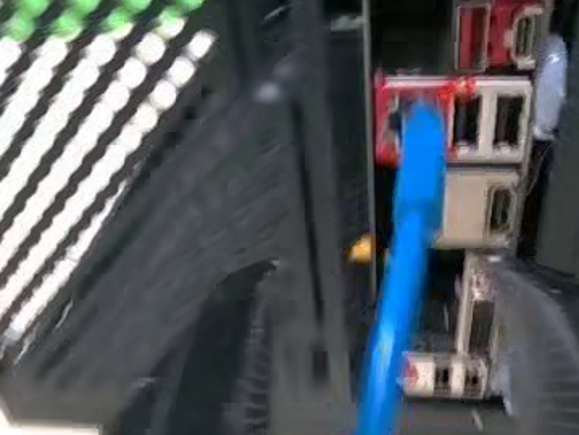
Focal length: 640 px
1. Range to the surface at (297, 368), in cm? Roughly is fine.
17 centimetres
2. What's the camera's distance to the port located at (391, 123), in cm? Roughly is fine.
13 centimetres
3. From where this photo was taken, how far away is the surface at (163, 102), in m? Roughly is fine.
0.13 metres
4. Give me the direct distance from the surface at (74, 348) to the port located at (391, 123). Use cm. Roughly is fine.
11 centimetres
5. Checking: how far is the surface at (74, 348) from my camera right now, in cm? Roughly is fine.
18 centimetres
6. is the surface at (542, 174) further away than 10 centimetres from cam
yep
